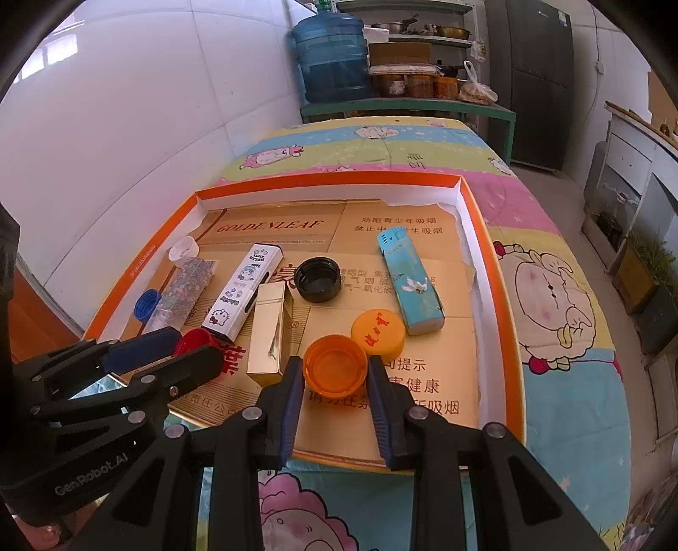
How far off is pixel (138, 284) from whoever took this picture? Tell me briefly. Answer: Depth: 20.2 centimeters.
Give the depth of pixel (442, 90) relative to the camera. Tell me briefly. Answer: About 68.7 centimeters.
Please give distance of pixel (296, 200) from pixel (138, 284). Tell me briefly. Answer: 18.5 centimeters or so.
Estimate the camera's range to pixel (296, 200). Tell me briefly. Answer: The depth is 25.7 centimeters.
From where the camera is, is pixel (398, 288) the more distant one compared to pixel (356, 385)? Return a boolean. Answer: true
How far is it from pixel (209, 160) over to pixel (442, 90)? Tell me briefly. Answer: About 86.8 centimeters.
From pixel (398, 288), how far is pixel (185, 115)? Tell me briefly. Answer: It comes to 45.4 centimeters.
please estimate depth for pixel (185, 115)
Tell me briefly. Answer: That's 30.9 centimeters.
